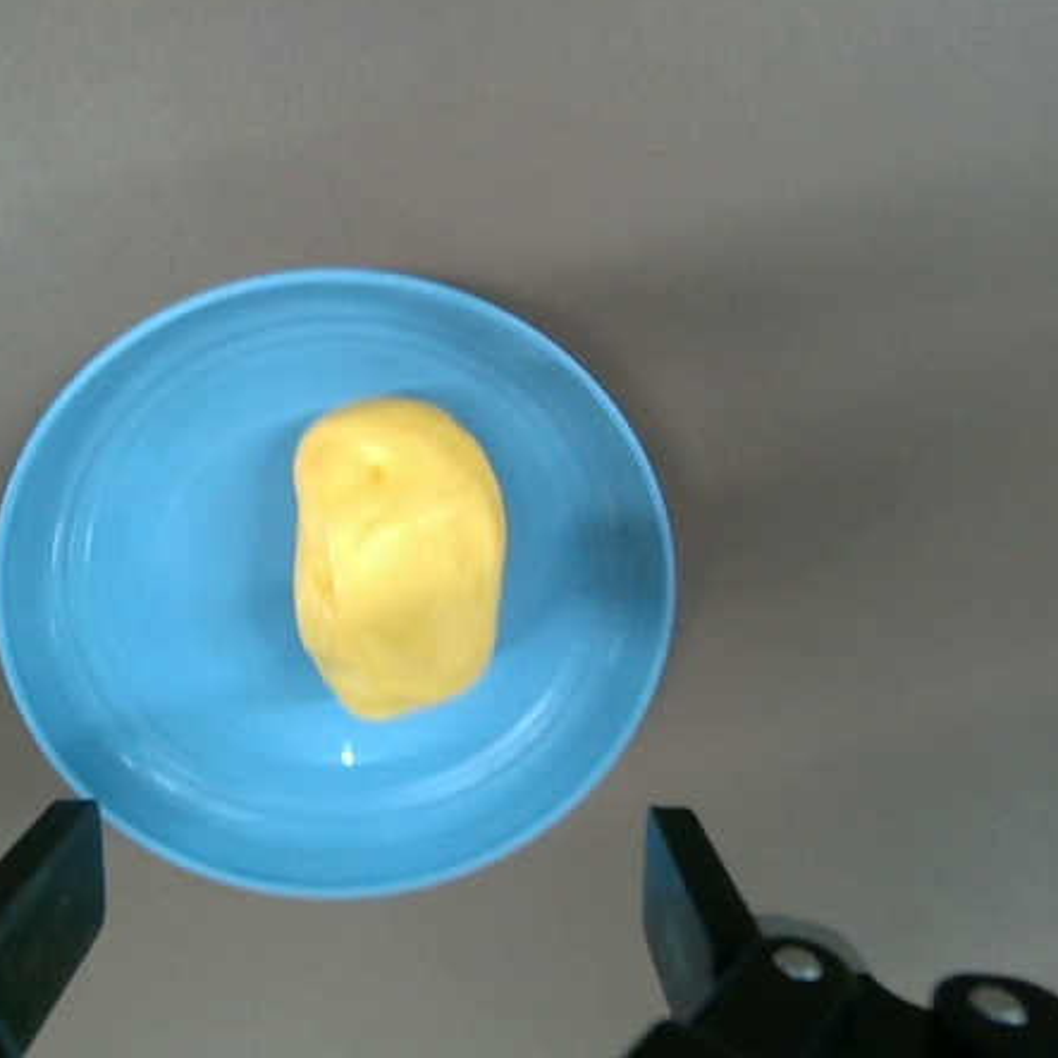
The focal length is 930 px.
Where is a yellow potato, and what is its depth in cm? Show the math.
Location: (402, 519)
Endpoints: (400, 400), (400, 712)
Apparent size = 712 − 400 = 312 px
Actual size ≈ 8.5 cm
Depth = focal length × actual size / apparent size = 930 × 8.5 / 312 = 25.3 cm
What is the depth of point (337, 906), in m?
0.327
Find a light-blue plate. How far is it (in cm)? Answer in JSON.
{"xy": [168, 689], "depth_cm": 29.3}
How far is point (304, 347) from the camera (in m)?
0.264
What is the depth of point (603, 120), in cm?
26.0
